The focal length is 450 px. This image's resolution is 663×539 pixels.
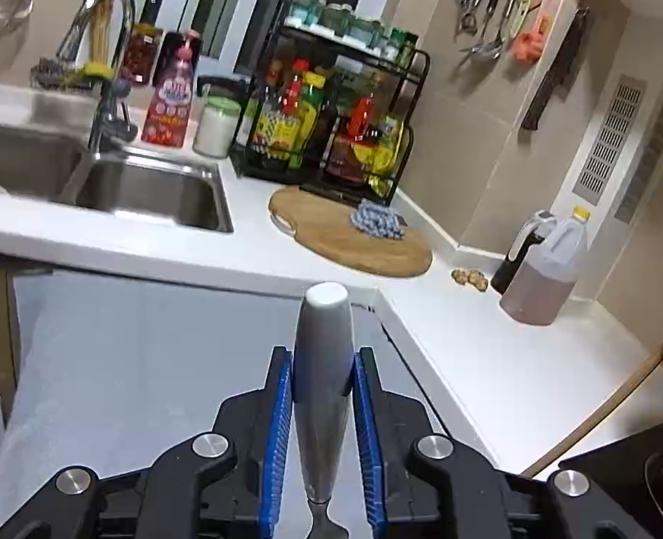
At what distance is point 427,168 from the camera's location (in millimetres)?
1031

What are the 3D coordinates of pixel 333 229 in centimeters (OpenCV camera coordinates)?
(0.4, -7.7, 85.4)

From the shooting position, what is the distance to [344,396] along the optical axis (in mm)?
121

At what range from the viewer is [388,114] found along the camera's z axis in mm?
1094

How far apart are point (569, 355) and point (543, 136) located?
1.448ft

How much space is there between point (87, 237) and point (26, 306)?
13.3cm

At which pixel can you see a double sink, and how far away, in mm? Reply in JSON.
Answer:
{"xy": [149, 189], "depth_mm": 916}

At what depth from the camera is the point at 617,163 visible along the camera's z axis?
78.6cm

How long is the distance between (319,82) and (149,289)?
0.668 metres

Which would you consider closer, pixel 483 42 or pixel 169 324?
pixel 169 324

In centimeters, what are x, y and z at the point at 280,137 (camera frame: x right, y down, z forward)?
(-11.5, -29.7, 97.5)

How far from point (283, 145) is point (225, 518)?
3.231ft

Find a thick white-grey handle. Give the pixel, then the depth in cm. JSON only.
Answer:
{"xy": [322, 357], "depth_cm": 11.4}

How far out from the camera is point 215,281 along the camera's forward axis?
0.642 m

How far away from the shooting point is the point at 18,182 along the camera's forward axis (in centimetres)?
84.1

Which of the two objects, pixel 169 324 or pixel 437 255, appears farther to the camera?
pixel 437 255

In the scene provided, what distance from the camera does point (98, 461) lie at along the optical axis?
0.348 m

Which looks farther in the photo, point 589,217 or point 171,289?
point 589,217

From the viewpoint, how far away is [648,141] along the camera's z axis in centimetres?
74.4
